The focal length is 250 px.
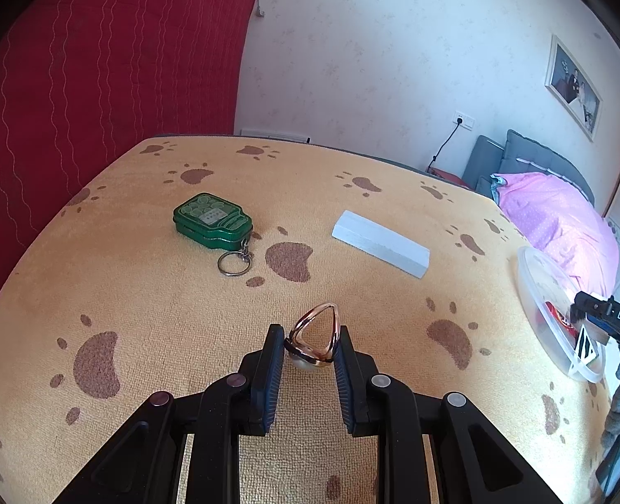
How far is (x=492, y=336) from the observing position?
17.5 centimetres

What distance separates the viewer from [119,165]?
0.279m

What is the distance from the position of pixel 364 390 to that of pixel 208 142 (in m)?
0.420

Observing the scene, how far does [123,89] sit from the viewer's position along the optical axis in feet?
0.872

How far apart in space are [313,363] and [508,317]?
223 mm

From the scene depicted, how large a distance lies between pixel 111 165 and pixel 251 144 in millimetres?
229

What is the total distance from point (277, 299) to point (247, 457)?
0.101 meters

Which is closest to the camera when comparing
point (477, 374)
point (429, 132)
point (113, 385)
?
point (113, 385)

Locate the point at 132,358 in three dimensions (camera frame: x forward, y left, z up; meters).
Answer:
(0.109, 0.100, -0.059)

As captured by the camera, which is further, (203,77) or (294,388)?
(203,77)

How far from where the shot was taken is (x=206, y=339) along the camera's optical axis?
0.132 m

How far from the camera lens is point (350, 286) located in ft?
0.615

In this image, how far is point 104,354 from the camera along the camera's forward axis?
0.339ft

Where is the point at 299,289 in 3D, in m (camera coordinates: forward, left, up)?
(0.175, 0.007, -0.026)

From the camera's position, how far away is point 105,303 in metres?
0.128

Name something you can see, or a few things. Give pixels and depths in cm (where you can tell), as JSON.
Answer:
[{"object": "rose-gold ring", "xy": [316, 337]}, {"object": "white block", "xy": [382, 244], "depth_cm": 21.2}, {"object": "key ring", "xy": [234, 263]}]

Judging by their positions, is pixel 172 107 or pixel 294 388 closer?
pixel 294 388

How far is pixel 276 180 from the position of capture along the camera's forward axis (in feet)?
0.960
